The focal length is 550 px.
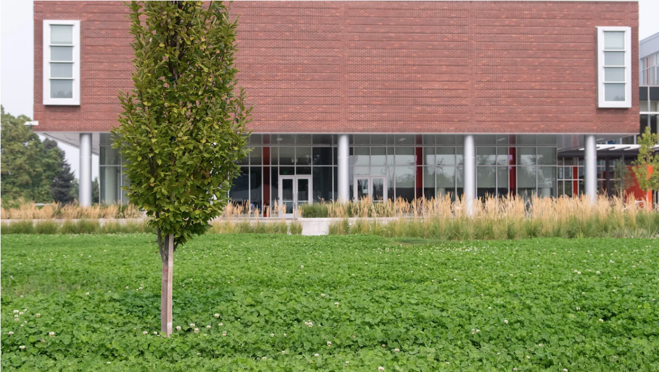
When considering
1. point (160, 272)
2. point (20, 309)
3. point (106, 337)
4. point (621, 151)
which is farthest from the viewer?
point (621, 151)

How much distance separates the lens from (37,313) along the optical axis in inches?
243

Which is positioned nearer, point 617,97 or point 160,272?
point 160,272

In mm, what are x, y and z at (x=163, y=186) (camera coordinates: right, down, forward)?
(-1754, 9, 5766)

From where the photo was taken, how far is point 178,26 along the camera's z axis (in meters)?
5.91

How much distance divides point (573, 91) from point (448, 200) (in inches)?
699

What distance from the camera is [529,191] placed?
109 feet

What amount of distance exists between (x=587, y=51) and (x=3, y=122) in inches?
1878

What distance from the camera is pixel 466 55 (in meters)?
29.3

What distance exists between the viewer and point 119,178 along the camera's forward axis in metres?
31.6

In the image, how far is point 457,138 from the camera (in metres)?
32.5

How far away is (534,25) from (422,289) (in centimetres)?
2600

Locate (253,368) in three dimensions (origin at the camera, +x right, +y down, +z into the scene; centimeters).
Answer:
(-65, 157, 469)

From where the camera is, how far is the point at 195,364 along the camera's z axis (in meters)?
4.84

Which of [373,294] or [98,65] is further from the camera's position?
[98,65]

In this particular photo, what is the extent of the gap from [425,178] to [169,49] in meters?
27.7

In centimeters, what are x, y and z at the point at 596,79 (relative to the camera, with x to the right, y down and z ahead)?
(1450, -580, 2959)

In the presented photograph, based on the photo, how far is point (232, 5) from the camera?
28.6 metres

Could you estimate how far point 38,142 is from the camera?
56094 millimetres

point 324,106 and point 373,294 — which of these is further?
point 324,106

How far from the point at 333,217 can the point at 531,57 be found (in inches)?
701

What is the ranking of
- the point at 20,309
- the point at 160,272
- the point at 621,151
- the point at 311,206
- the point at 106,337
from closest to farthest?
the point at 106,337, the point at 20,309, the point at 160,272, the point at 311,206, the point at 621,151

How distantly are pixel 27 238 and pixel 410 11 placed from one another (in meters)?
21.7
